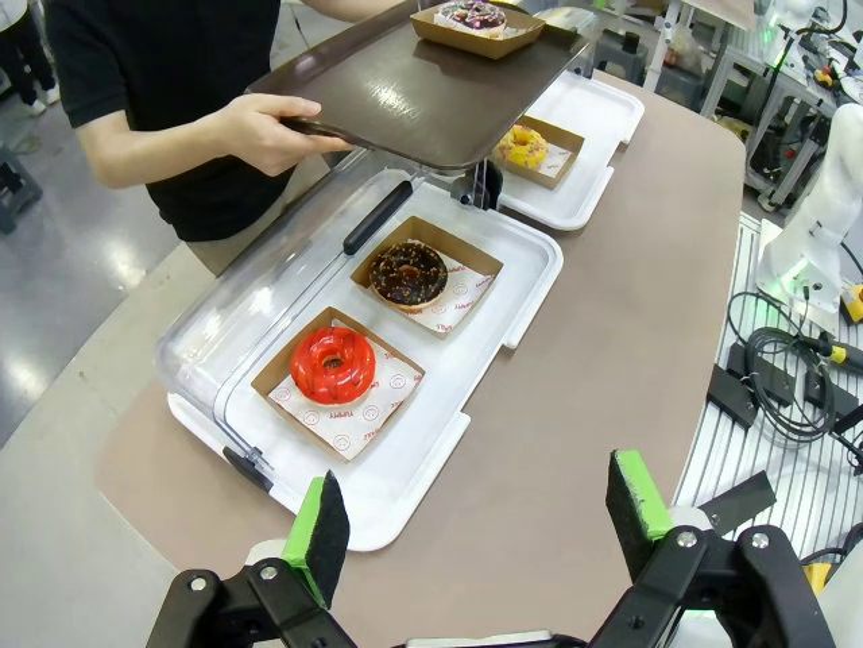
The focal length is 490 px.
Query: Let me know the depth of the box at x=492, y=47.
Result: approximately 52.4 cm
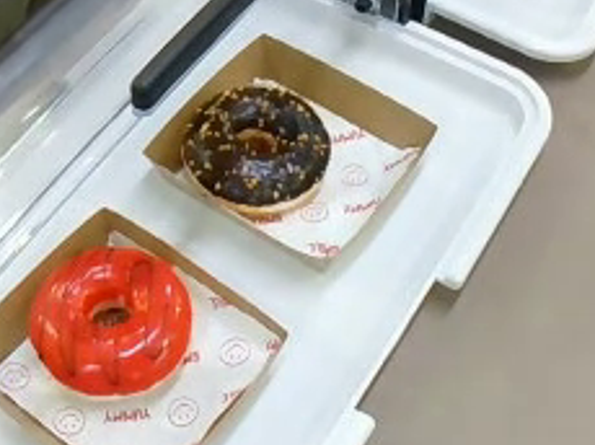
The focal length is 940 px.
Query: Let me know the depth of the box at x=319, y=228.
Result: approximately 57.3 cm
